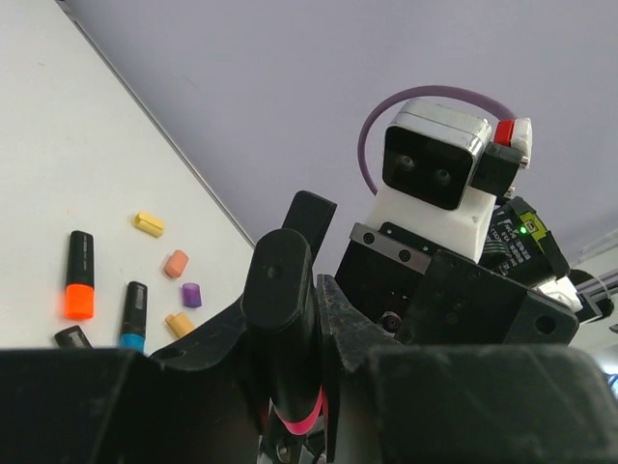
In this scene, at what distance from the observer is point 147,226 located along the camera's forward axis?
517 mm

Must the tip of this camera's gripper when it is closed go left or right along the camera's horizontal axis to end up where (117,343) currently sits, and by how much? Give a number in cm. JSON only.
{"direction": "left", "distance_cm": 20.3}

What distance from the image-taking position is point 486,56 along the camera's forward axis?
62.2cm

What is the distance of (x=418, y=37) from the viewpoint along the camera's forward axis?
24.59 inches

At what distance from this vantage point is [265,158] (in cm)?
74.4

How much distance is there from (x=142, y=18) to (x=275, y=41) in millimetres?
248

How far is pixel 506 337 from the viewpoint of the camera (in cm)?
15.5

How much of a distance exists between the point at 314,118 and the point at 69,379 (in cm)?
70.9

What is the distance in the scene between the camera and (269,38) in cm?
65.8

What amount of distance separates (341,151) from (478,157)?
569 millimetres

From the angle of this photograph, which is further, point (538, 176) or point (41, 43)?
point (538, 176)

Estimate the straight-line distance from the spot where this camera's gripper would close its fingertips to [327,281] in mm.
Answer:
24

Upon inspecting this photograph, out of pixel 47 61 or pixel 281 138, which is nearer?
pixel 47 61

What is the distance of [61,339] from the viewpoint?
1.151 ft

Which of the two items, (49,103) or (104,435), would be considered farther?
(49,103)

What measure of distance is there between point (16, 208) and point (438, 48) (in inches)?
25.15

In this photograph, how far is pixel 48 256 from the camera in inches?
15.32

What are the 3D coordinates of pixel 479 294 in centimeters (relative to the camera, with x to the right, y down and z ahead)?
(7.6, 2.6, 17.0)

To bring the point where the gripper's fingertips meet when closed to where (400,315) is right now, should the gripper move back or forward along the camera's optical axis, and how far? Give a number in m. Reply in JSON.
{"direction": "forward", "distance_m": 0.048}

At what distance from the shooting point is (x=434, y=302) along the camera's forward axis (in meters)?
0.177

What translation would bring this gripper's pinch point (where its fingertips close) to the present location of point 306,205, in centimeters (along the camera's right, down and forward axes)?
(0.3, -3.2, 4.0)

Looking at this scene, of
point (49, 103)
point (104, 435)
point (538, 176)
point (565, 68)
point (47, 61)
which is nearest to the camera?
point (104, 435)

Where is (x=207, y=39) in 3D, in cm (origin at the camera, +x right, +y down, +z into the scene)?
(-18.8, -35.6, 67.4)

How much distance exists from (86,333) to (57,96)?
13.50 inches

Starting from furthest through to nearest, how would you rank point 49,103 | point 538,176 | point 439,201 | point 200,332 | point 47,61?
point 538,176 > point 47,61 > point 49,103 > point 439,201 > point 200,332

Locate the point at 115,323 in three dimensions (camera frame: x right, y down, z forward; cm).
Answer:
(-21.7, 9.5, 41.4)
